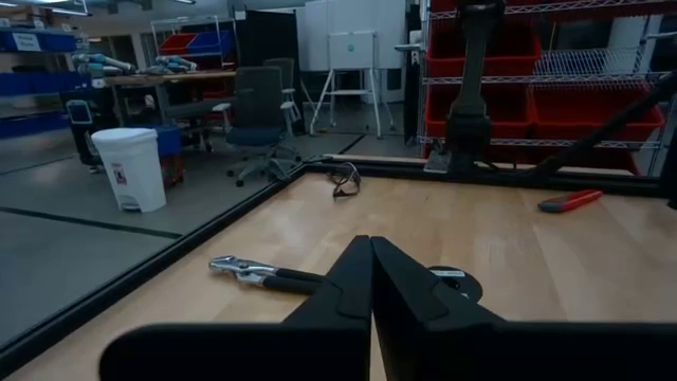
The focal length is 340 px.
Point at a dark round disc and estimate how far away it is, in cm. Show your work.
Location: (455, 276)
Edges: (436, 265), (482, 294)
Size in pixels = √((482 - 436)² + (294 - 265)²) = 54 px
Physical size ≈ 6.0 cm
Depth = focal length × physical size / size in pixels = 340 × 6.0 / 54 = 37.8 cm
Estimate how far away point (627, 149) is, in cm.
170.7
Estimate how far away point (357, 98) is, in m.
5.279
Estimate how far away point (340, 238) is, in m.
0.519
